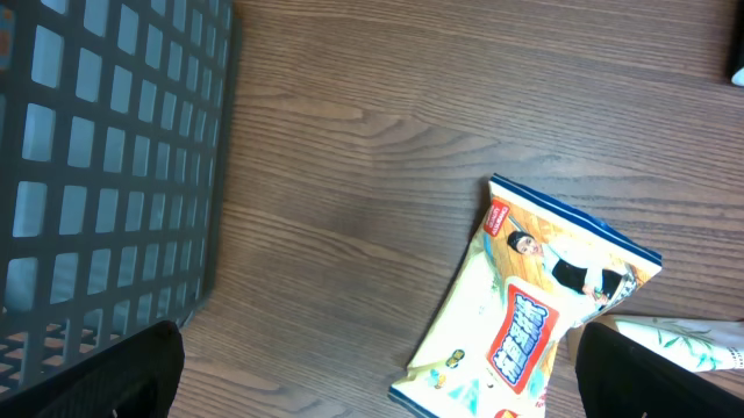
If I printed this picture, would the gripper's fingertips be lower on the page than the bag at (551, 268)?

yes

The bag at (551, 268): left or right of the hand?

right

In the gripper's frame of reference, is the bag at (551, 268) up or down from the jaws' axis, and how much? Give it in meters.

down by 0.092

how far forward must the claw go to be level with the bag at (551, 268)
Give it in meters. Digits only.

0.164

